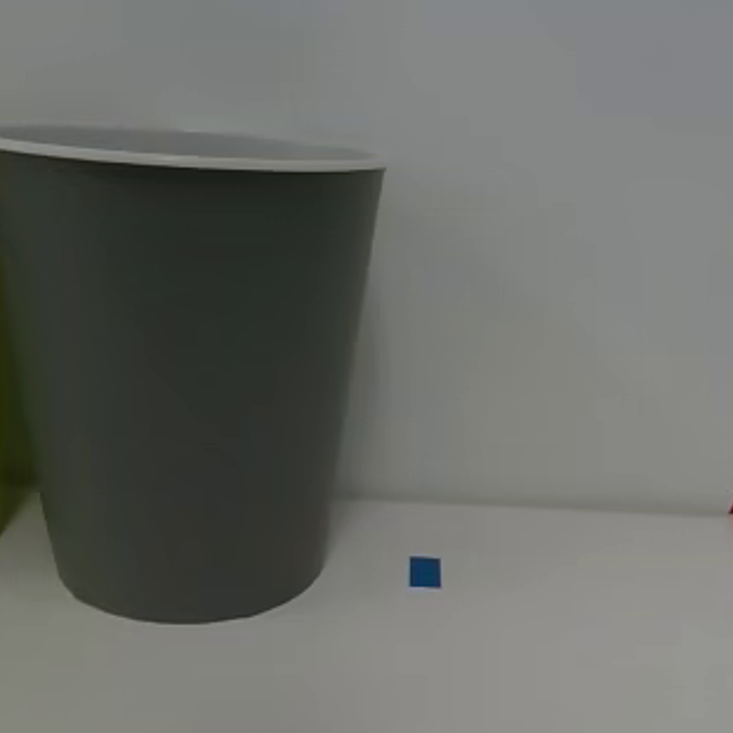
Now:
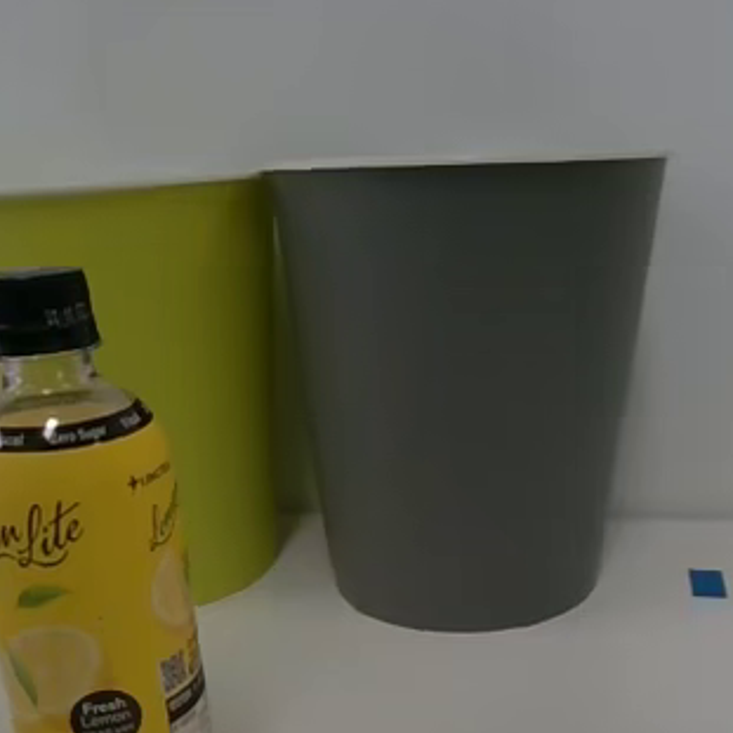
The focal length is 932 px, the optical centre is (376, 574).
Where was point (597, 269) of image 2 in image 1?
[307, 275]
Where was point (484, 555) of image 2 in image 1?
[200, 549]
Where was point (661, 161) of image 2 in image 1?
[379, 172]
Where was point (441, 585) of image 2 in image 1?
[158, 578]
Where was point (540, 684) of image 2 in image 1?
[250, 681]
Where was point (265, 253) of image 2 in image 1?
out of view
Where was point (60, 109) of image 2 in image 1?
out of view
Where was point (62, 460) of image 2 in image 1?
out of view
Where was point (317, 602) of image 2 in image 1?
[35, 588]
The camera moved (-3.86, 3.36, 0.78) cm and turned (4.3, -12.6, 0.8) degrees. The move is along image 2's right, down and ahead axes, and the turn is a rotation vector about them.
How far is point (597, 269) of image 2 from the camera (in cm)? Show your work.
Same point in image 1: (307, 275)
Lens distortion: small
Without the rotation = (307, 275) rotated by (-4.3, 12.6, -0.8) degrees = (509, 348)
Parallax in x = 509 − 597 = -88 px
Pixels from centre = 509 − 376 = 133 px
Depth = (focal length × move right − pixels from centre × move ahead) / parallax = (932 × (-3.86) − 133 × 0.78) / (-88) = (-3597.52 − 103.74) / (-88) = -3701.26 / (-88) = 42.1 cm
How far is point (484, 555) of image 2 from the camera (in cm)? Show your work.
Same point in image 1: (200, 549)
Lens distortion: small
Without the rotation = (200, 549) rotated by (-4.3, 12.6, -0.8) degrees = (407, 620)
Parallax in x = 407 − 484 = -77 px
Pixels from centre = 407 − 376 = 31 px
Depth = (focal length × move right − pixels from centre × move ahead) / parallax = (932 × (-3.86) − 31 × 0.78) / (-77) = (-3597.52 − 24.18) / (-77) = -3621.7 / (-77) = 47.0 cm
